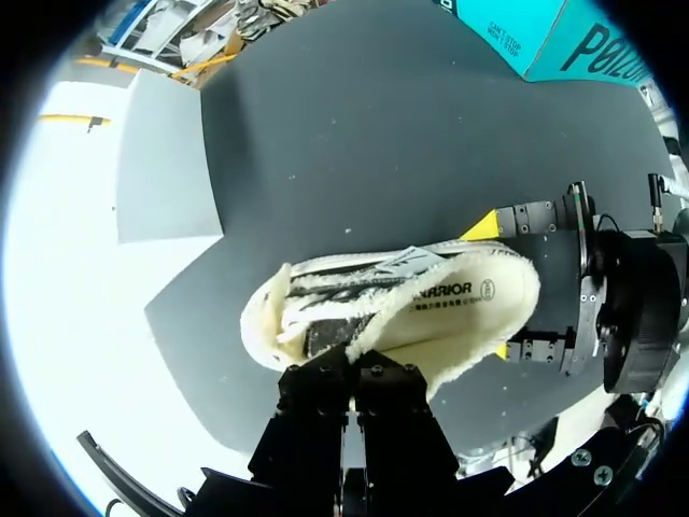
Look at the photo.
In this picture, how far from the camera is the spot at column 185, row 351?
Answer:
Roughly 31.7 cm.
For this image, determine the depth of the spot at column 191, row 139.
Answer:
Roughly 21.9 cm.
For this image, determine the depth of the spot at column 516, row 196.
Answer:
Roughly 15.9 cm.
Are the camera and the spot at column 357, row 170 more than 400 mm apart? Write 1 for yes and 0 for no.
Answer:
0
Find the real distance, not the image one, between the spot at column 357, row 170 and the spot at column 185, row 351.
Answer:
Roughly 41.2 cm.
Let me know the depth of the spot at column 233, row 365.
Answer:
Roughly 27.8 cm.
